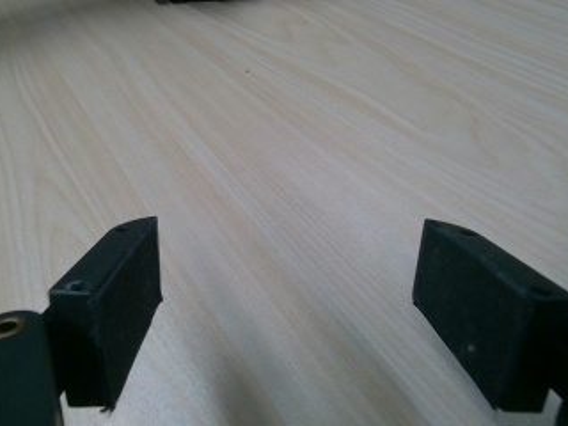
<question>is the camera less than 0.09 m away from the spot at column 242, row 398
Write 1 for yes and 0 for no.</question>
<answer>0</answer>
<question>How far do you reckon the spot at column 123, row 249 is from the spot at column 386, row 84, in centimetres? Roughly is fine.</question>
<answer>17 cm.</answer>
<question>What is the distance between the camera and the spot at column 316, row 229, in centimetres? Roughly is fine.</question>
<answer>15 cm.</answer>
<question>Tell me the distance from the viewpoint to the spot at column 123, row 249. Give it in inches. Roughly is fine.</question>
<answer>3 in.</answer>
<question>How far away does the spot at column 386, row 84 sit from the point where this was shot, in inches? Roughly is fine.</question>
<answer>8 in.</answer>
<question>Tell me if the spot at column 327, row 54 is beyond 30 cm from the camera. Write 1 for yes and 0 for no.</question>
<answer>0</answer>
